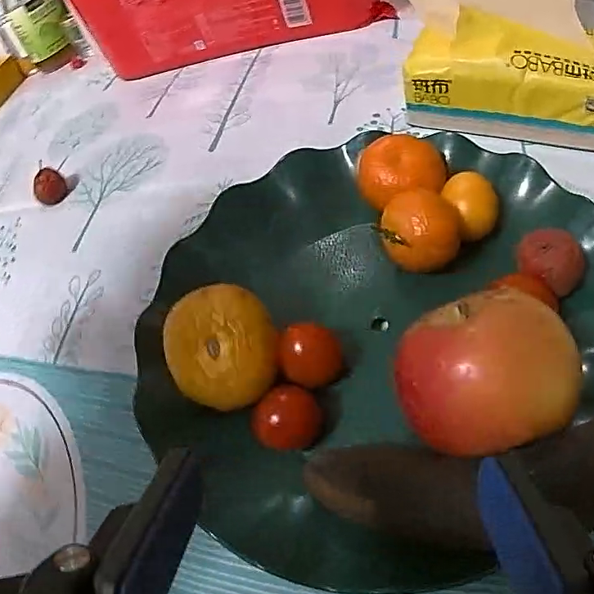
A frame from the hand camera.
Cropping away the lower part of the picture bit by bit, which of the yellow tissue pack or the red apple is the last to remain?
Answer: the yellow tissue pack
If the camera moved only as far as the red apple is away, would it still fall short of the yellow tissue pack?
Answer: yes
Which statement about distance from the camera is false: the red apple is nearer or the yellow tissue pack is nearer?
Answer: the yellow tissue pack is nearer
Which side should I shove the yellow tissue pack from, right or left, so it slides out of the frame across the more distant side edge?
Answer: right
